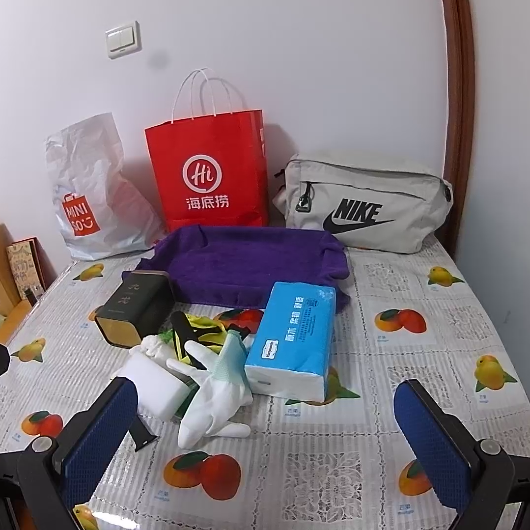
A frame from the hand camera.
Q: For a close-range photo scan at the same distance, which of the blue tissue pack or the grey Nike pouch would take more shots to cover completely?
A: The grey Nike pouch
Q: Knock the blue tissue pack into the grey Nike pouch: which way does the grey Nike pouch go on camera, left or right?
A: Right
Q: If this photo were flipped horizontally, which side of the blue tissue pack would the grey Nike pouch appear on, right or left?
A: Left
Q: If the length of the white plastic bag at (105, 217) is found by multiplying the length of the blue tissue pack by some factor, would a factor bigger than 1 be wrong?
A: No
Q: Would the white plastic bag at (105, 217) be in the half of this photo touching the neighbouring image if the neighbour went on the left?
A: Yes
